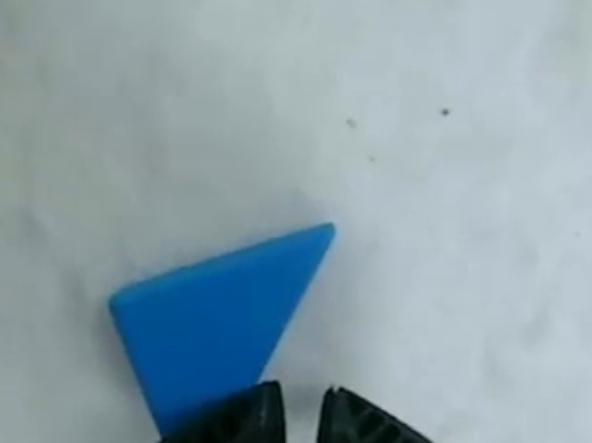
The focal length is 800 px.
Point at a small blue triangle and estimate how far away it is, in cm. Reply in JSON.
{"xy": [215, 326], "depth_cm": 11.4}
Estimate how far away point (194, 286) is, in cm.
11.2
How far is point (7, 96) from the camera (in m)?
0.114
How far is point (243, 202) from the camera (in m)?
0.117
